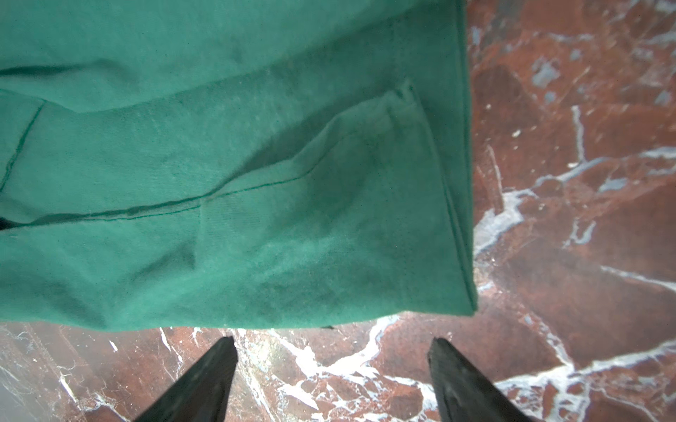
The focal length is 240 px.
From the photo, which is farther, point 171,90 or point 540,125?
point 171,90

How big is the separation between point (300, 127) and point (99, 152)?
0.13 metres

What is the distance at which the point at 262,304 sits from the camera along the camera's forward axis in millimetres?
143

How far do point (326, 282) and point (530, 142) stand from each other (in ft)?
0.35

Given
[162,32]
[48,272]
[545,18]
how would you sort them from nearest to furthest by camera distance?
[545,18] < [162,32] < [48,272]

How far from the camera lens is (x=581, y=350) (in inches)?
4.36

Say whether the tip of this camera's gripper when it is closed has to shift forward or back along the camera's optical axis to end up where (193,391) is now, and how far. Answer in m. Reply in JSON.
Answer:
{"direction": "back", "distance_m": 0.027}

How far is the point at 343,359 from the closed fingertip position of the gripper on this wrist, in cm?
6.9

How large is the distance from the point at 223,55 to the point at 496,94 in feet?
0.38

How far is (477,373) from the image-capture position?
0.234 ft

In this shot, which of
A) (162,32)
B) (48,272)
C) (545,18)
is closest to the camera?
(545,18)

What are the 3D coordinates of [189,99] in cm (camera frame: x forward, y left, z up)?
(12.1, 7.1, 5.4)

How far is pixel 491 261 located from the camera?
11.1cm

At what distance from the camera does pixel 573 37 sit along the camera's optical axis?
83 mm

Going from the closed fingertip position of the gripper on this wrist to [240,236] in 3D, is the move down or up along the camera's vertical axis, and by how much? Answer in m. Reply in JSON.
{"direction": "up", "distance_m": 0.039}

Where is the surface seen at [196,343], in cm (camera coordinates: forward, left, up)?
(18.7, 10.5, -9.7)

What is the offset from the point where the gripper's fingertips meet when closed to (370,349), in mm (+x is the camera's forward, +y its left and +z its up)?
(49, -26, -27)

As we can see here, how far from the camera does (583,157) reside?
9.1 cm

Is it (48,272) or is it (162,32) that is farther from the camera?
(48,272)

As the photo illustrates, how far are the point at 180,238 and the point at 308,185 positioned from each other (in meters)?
0.09

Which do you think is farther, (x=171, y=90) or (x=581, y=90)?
(x=171, y=90)

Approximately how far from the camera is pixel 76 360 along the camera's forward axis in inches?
10.10

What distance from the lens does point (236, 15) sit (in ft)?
0.33

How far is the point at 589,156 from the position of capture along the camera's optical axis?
91 millimetres

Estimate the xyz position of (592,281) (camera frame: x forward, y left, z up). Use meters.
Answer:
(0.102, -0.113, -0.028)

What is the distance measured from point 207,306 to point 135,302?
0.06 metres

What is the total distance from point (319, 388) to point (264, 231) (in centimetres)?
11.7
